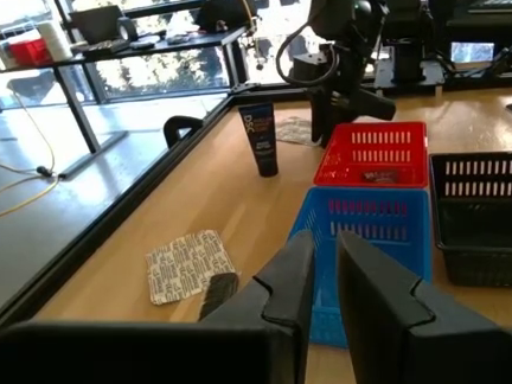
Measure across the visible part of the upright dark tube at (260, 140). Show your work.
Actual size ≈ 10.3 cm
Endpoints: (255, 105), (265, 176)
Size in the image = √((265 − 255)² + (176 − 105)²) = 72 px
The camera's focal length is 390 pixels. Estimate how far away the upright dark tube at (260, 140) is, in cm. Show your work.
Distance from the camera = focal length × actual size / size in the image = 390 × 10.3 / 72 = 55.8 cm
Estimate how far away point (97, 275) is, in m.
0.414
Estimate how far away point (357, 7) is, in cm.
45.5
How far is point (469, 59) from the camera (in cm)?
97.3
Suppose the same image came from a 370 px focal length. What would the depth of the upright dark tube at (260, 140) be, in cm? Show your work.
Distance from the camera = focal length × actual size / size in the image = 370 × 10.3 / 72 = 52.9 cm
